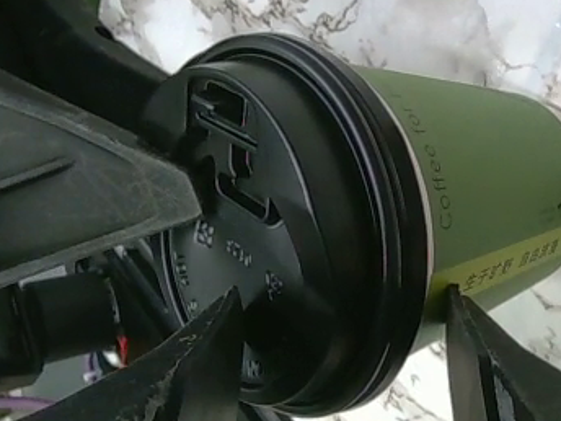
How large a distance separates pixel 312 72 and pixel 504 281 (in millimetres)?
73

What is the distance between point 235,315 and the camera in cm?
13.5

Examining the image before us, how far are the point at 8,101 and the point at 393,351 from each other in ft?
0.358

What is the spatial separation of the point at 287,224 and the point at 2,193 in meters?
0.087

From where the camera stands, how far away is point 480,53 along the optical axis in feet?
0.740

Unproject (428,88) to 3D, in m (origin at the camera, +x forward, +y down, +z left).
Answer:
(0.156, -0.030, -0.037)

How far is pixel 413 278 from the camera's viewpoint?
12.6 cm

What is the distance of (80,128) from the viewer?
0.528 ft

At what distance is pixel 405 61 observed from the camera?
25.5 centimetres

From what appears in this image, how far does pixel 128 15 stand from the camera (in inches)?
18.02

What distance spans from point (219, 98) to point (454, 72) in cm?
12.7

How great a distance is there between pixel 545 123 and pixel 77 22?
15.5cm

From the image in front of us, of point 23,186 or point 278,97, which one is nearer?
point 278,97

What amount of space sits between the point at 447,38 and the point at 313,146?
0.446 feet

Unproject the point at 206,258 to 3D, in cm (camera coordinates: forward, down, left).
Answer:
(15.6, 1.1, 1.7)

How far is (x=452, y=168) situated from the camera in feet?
0.454

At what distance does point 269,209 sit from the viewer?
0.430 feet

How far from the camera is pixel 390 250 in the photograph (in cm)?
12.4

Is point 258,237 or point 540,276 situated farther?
point 540,276

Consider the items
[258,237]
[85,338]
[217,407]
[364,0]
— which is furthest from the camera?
[85,338]

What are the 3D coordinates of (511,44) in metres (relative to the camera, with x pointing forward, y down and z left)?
(0.215, -0.058, -0.080)

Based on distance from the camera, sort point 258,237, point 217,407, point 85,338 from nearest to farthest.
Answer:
point 217,407 < point 258,237 < point 85,338

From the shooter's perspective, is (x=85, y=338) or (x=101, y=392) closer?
(x=101, y=392)
